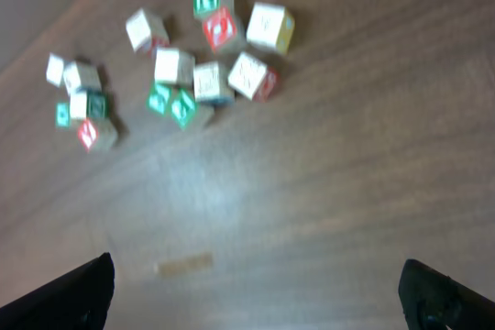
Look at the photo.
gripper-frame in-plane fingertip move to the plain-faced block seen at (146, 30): 4.7 inches to the left and 2.8 inches up
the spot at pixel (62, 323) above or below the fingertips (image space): below
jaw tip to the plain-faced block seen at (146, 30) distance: 12.0 inches
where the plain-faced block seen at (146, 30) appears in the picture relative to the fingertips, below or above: above
